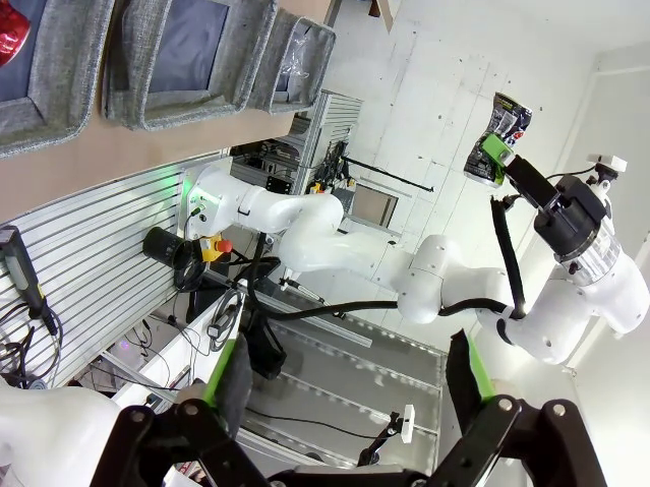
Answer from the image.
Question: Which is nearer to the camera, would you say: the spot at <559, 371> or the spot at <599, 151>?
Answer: The spot at <559, 371>.

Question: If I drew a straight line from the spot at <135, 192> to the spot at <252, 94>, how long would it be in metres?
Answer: ~0.33 m.

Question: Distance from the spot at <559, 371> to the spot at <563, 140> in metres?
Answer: ~2.26 m.

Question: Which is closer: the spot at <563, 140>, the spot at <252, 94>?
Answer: The spot at <252, 94>.

